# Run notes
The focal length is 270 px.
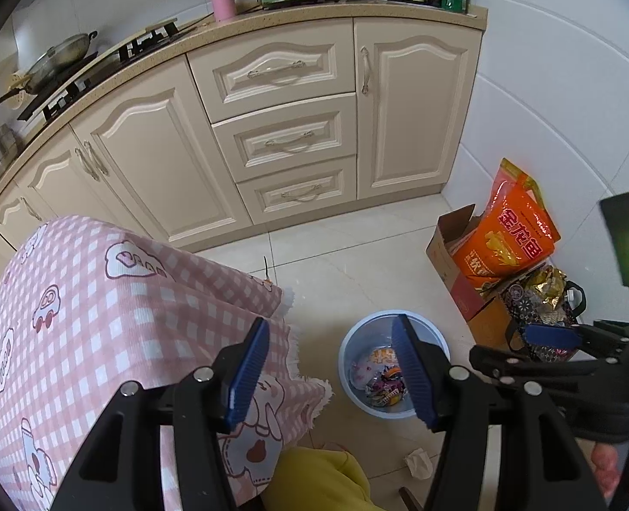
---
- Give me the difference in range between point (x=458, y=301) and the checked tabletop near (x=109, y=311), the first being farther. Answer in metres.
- Roughly 0.640 m.
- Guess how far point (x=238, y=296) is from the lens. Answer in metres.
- Roughly 0.343 m.
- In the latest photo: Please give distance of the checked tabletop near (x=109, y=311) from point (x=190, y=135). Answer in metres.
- Roughly 0.638 m.
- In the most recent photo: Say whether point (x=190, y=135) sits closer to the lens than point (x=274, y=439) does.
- No.
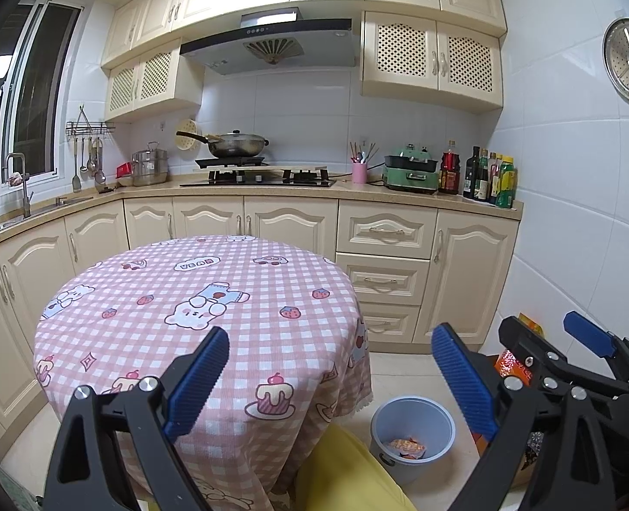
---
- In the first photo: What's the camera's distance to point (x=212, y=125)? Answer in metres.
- Roughly 0.620 m.
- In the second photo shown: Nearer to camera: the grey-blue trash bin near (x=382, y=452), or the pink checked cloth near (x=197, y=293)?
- The pink checked cloth.
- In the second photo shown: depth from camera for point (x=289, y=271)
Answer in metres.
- Roughly 0.472 m.
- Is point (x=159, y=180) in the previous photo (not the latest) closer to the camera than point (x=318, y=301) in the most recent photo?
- No.
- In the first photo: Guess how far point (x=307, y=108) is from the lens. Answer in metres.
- Roughly 0.638 m.
